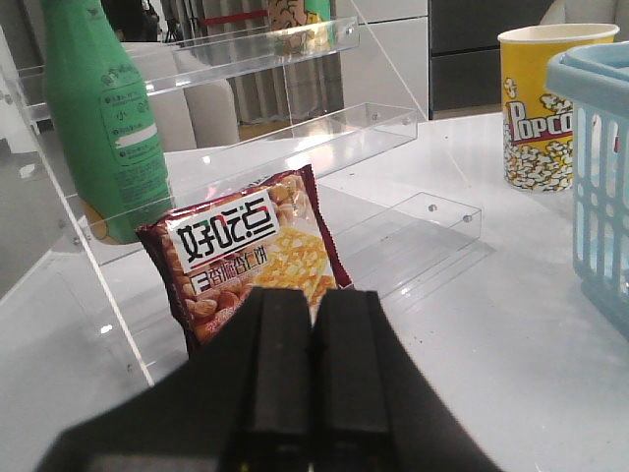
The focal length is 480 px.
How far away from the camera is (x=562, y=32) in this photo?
1.885 feet

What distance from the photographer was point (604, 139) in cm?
32.0

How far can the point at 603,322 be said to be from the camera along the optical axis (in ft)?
1.203

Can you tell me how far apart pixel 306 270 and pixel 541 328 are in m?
0.183

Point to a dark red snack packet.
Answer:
(251,255)

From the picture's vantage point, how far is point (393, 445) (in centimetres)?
6.8

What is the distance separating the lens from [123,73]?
0.323 meters

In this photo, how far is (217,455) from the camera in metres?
0.061

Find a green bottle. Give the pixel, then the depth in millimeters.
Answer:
(92, 118), 317 millimeters

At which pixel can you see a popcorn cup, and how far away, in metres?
[536,107], 0.533 metres

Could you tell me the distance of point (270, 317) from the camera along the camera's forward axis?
3.98 inches

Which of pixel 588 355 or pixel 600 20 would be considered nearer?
pixel 588 355

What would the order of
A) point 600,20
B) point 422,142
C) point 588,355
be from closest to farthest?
point 588,355 < point 422,142 < point 600,20

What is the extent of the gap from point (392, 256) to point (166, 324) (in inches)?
8.88

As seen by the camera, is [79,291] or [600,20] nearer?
[79,291]

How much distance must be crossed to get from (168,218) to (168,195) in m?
0.052

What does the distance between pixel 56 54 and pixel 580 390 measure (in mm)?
397

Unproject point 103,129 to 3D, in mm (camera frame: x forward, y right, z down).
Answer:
(321, -140, -56)

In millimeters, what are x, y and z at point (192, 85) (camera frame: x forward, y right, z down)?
(419, -107, -112)

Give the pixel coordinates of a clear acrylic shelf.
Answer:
(296,148)

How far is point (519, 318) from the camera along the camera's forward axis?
15.04 inches
